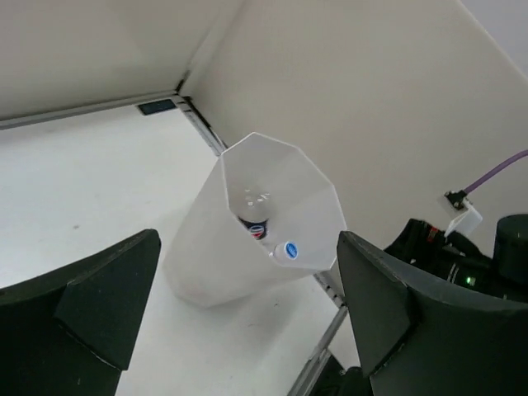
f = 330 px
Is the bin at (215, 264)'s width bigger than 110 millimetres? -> yes
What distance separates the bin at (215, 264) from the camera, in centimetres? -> approximately 45.9 centimetres
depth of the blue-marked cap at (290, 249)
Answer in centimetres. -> approximately 50.8 centimetres
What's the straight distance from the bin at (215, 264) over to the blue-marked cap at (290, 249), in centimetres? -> approximately 12.2 centimetres
